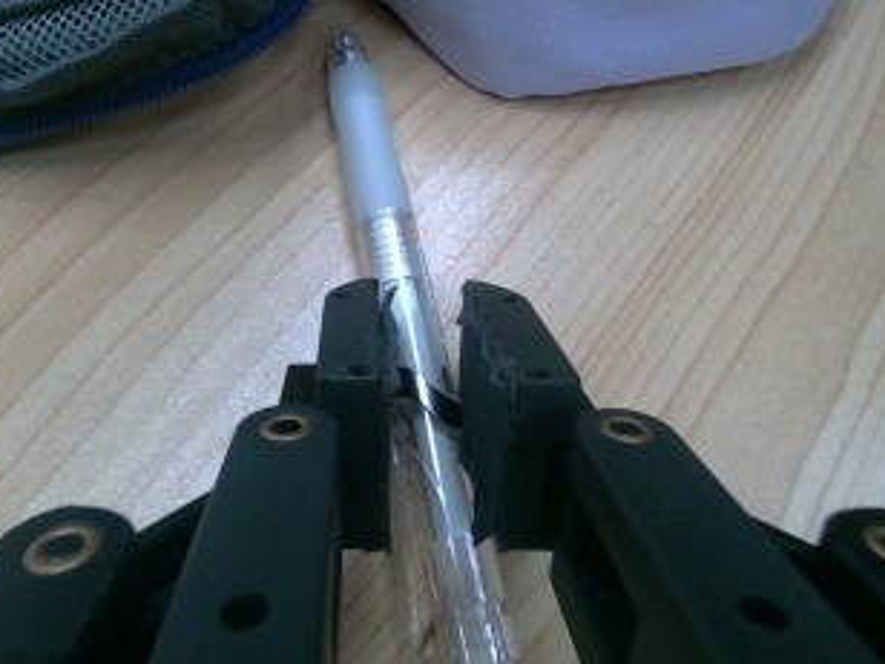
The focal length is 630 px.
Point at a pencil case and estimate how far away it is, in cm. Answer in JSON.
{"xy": [567, 47], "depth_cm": 13.0}
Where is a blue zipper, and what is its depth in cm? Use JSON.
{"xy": [41, 125], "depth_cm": 11.8}
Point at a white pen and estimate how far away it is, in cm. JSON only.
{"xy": [435, 541], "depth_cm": 8.8}
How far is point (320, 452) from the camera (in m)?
0.07
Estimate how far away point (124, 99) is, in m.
0.12
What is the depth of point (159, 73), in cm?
11.5
